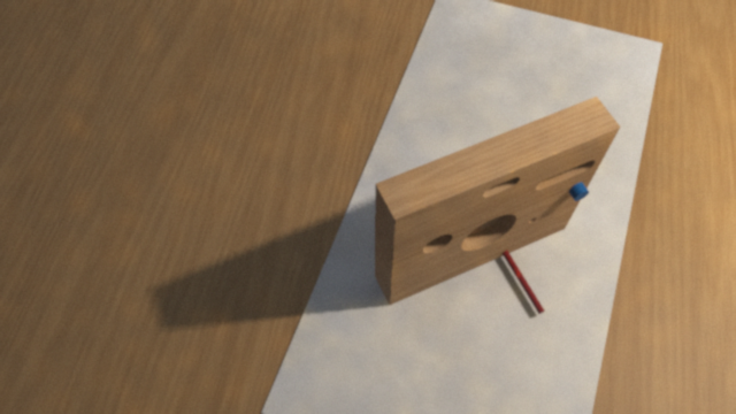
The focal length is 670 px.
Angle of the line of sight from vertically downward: 29 deg
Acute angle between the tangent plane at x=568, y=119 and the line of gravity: 90 deg
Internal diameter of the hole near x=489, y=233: 5 cm
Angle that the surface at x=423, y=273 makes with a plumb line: 0 deg
